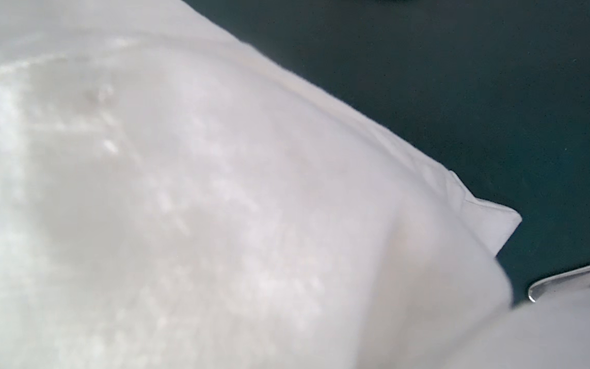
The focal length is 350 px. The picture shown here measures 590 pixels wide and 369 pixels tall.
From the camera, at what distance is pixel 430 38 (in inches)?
12.99

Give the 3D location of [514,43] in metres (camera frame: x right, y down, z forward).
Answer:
(0.177, -0.107, 0.320)

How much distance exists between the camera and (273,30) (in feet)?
1.167

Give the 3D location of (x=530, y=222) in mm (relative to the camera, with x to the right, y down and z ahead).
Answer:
(180, 28, 299)

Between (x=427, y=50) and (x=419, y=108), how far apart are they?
49 mm

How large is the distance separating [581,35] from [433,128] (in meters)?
0.124

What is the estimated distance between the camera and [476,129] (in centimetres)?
31.4

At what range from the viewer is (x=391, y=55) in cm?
33.3

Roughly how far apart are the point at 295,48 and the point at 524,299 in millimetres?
276

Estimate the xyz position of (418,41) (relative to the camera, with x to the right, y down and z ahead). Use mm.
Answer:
(106, -117, 331)

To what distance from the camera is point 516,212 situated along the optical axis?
300 mm

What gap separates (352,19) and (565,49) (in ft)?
0.553

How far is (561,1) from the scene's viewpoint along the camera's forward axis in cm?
31.9

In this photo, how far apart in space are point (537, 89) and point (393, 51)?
11.5 cm

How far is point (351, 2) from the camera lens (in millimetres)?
346

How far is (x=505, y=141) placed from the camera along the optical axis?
31.0cm

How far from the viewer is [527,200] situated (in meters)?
0.302
